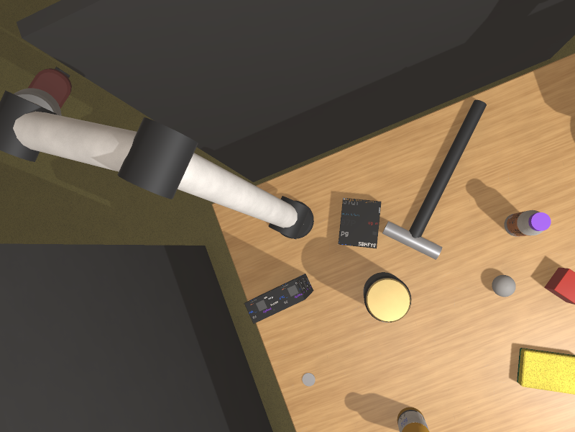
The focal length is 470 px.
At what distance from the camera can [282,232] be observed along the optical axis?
832 mm

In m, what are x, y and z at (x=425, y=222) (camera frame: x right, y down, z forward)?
(0.259, 0.011, 0.891)

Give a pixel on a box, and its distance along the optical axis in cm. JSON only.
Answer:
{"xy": [359, 222], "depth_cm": 90.2}

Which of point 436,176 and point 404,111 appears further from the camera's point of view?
point 404,111

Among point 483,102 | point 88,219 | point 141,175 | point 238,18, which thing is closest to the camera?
point 141,175

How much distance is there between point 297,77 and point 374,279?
16.16 inches

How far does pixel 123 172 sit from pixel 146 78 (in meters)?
0.311

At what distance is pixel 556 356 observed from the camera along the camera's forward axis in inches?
33.09

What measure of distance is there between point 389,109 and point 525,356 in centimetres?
81.6

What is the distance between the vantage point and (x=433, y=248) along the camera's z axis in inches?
34.75

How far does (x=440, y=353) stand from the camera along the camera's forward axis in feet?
2.934

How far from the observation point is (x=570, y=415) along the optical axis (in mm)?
855

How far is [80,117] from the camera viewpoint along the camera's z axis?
1.797 metres

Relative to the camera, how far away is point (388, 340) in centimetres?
90.9

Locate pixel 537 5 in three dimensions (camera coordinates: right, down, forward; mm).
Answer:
(545, -458, 1034)

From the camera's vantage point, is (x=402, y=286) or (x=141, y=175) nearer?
(x=141, y=175)

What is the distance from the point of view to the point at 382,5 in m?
0.762

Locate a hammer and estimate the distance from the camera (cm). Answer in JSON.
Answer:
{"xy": [437, 189], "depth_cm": 88.9}

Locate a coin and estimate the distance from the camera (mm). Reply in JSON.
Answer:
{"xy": [308, 379], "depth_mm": 924}

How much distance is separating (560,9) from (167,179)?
1.107 metres

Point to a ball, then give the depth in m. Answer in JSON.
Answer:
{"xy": [504, 286], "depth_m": 0.848}
